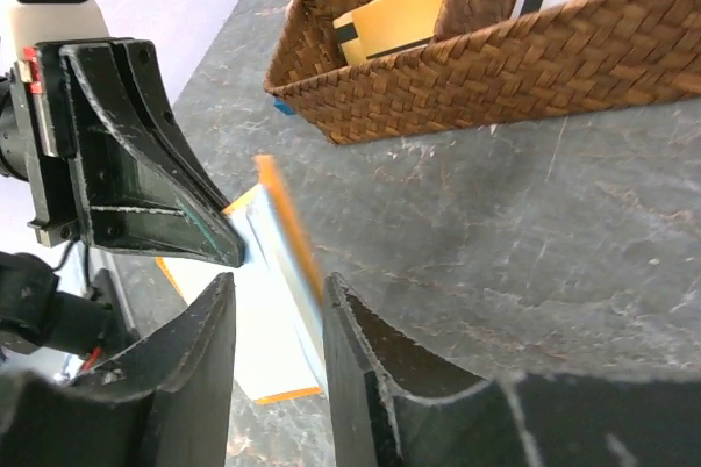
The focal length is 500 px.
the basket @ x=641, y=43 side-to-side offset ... Right 6.0 in
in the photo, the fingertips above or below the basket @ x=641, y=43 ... Below
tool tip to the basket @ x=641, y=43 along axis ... 4.4 in
